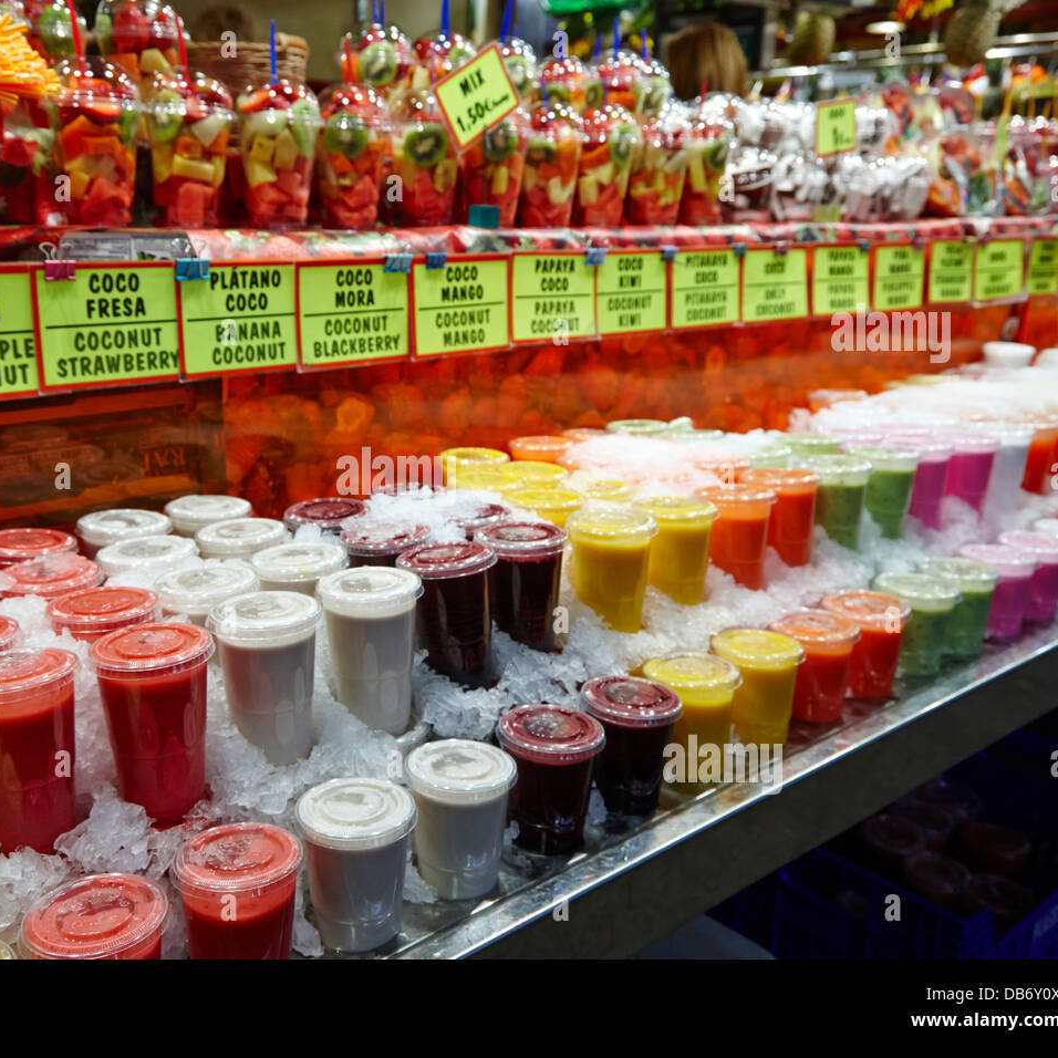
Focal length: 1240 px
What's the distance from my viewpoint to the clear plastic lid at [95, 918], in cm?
Around 67.7 cm.

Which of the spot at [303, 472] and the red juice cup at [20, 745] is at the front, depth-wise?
That would be the red juice cup at [20, 745].

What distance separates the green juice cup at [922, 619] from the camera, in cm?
Maybe 117.1 cm.

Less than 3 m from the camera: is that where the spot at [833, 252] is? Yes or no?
Yes

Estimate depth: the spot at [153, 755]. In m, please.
Estimated at 0.777 m.

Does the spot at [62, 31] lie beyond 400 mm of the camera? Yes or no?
Yes

